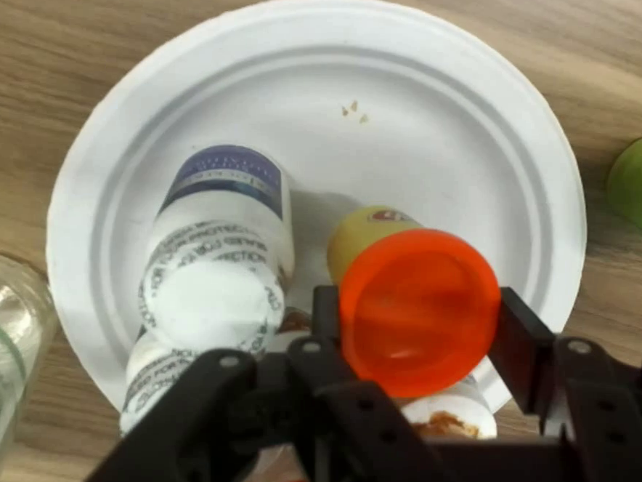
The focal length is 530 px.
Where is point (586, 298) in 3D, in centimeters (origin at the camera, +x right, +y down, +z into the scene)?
(12.7, 2.8, 25.6)

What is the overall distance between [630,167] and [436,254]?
0.118 m

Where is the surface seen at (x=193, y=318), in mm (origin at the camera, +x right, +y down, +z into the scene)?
(-34, 21, 142)

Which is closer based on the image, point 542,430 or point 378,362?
point 542,430

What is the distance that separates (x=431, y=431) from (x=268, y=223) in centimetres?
8.7

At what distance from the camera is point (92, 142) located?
0.184 m

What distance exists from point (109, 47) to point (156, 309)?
0.348ft

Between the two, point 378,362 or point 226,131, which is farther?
point 226,131

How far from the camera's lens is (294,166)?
0.707 feet

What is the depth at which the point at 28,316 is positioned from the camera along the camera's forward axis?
206mm

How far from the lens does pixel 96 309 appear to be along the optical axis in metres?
0.215

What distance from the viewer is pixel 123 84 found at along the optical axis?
17.8 cm

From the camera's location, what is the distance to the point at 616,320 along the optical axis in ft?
0.862

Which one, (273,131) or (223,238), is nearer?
(223,238)

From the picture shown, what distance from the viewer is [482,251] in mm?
237

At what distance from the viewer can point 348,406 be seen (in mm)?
95

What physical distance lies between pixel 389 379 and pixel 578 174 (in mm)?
116

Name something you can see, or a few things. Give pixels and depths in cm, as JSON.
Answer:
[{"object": "plate", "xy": [410, 147], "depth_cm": 21.6}]
